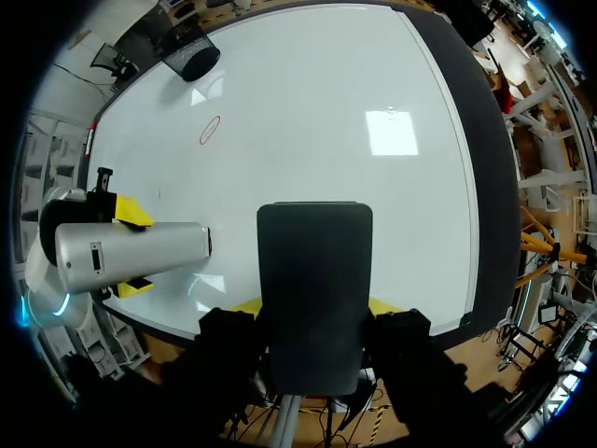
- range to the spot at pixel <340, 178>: 210mm.
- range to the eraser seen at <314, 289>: 82mm.
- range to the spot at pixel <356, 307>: 84mm.
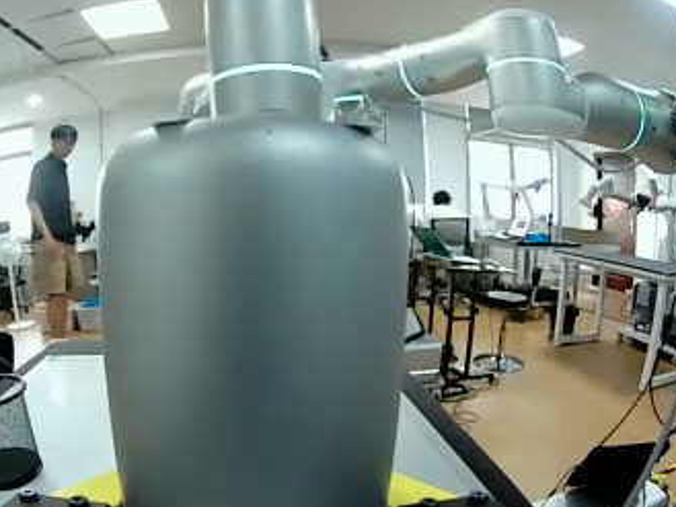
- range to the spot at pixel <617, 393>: 2240mm.
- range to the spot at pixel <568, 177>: 5355mm.
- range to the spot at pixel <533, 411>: 2082mm.
